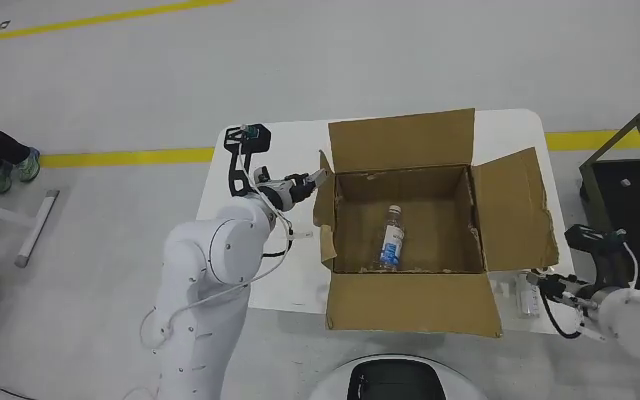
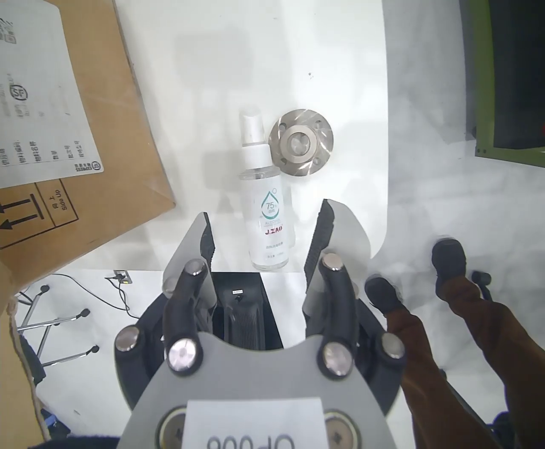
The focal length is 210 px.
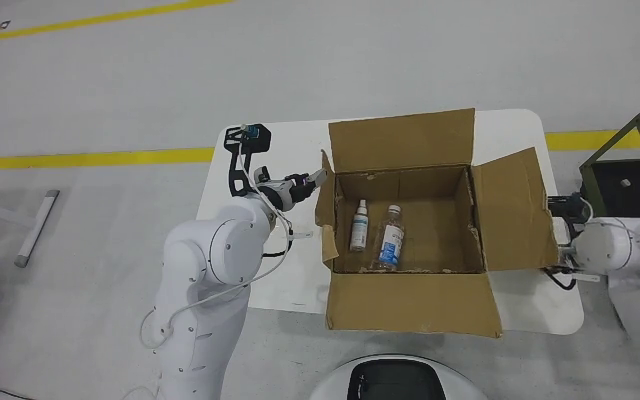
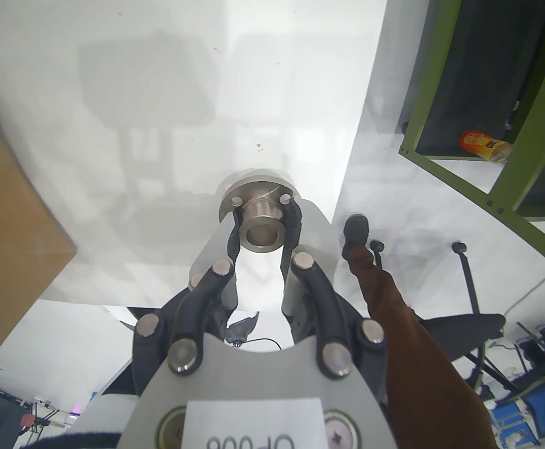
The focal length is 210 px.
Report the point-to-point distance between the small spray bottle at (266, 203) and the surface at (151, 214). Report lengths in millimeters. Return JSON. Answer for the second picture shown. {"result_mm": 121}
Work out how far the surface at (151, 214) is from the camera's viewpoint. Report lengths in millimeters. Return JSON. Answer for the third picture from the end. {"result_mm": 202}
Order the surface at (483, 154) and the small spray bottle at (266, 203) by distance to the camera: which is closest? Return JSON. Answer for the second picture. {"result": "small spray bottle at (266, 203)"}
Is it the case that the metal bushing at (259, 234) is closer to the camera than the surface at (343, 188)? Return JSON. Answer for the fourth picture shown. {"result": true}
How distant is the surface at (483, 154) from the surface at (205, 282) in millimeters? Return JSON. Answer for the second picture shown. {"result_mm": 788}
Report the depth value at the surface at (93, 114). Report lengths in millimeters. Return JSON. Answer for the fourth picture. {"result_mm": 113}
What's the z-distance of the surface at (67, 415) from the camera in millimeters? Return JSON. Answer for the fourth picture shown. {"result_mm": 2536}
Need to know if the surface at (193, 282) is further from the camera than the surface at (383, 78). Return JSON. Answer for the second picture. {"result": false}
